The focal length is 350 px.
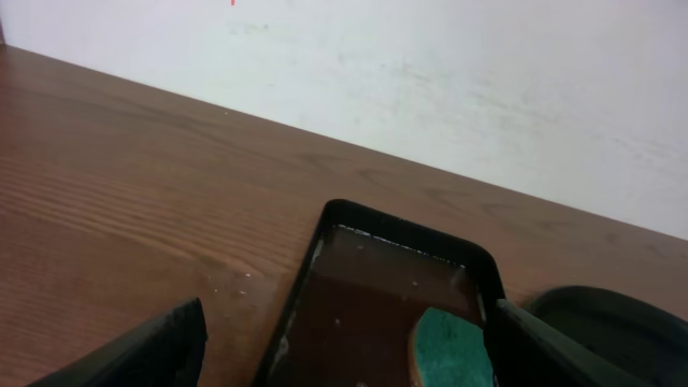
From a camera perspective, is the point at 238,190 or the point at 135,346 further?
the point at 238,190

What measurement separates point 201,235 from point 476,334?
257mm

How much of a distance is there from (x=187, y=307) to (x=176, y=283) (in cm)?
21.8

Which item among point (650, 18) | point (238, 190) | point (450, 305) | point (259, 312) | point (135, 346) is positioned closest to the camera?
point (135, 346)

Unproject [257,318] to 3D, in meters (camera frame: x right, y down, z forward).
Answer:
(-0.070, 0.098, 0.273)

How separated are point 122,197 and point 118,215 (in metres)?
0.028

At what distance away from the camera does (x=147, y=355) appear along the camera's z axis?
0.228 ft

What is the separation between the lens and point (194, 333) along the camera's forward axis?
0.298 ft

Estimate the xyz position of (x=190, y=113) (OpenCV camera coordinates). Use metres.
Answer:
(-0.234, -0.121, 0.523)

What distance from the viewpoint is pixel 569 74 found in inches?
20.86

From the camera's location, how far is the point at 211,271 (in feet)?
0.976

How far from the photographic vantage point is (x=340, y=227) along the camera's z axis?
379 mm

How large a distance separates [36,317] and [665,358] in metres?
0.559

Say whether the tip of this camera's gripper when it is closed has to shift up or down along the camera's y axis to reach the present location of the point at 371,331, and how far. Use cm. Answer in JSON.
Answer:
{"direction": "down", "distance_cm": 7.8}

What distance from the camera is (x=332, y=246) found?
0.355 m

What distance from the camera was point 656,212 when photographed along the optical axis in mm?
661

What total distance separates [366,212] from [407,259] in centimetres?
6.8

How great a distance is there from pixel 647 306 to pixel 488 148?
304 millimetres

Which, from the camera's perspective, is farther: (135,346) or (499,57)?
(499,57)

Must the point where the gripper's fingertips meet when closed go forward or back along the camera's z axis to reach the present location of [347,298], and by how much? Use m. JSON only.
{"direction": "forward", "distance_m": 0.211}

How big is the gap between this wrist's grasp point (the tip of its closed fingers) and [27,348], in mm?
232

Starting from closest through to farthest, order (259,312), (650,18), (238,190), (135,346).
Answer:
(135,346) < (259,312) < (238,190) < (650,18)

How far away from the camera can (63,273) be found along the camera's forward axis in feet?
0.841

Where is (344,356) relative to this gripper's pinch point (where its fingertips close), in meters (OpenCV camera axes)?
(0.000, 0.087, 0.163)

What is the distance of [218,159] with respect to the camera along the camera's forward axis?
1.447 ft

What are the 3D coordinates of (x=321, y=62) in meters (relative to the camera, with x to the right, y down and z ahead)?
(-0.037, -0.198, 0.526)

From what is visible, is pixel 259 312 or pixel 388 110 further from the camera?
pixel 388 110
